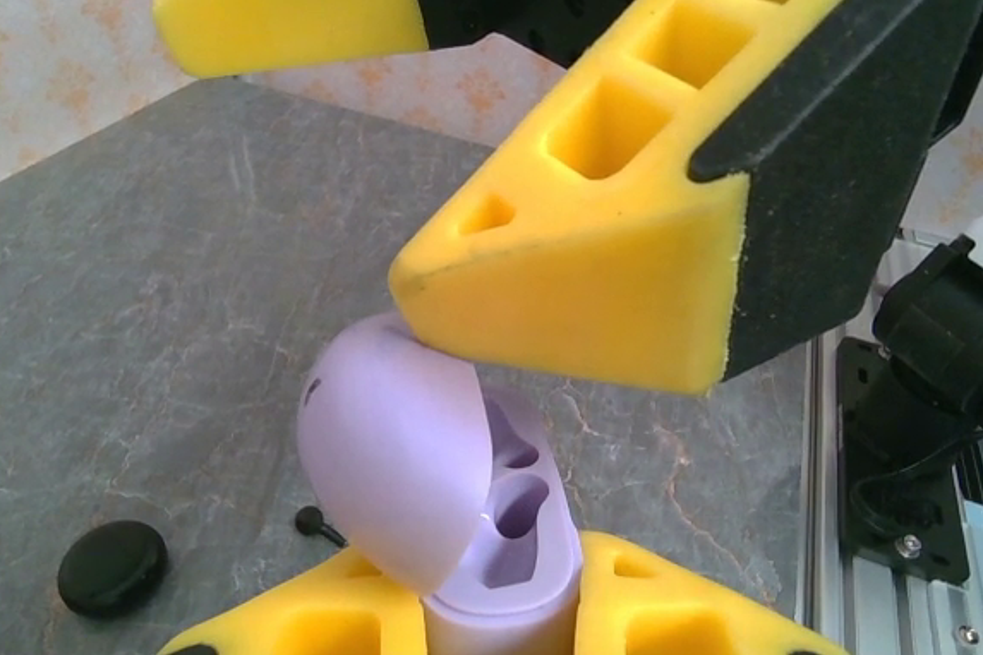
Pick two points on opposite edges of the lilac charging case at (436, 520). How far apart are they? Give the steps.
Actual size ~ 2.4 cm
Edges: (371, 561), (549, 451)
Size in the image = sqrt((549 - 371)**2 + (561 - 451)**2) = 209 px
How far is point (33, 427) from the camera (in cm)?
40.9
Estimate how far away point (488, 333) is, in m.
0.08
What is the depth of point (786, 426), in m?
0.47
